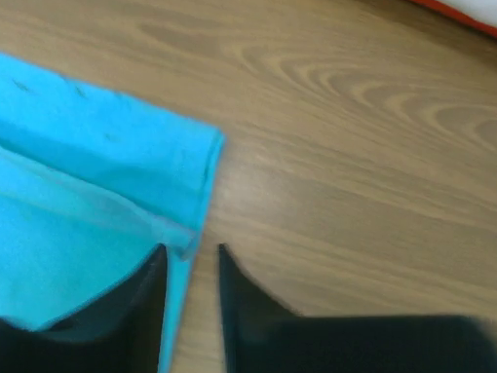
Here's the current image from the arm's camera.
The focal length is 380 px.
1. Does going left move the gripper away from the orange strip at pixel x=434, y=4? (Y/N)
Y
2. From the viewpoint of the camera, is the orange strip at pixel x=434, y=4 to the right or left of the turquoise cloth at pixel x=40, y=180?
right
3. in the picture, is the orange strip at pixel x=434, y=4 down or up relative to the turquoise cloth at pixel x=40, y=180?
up
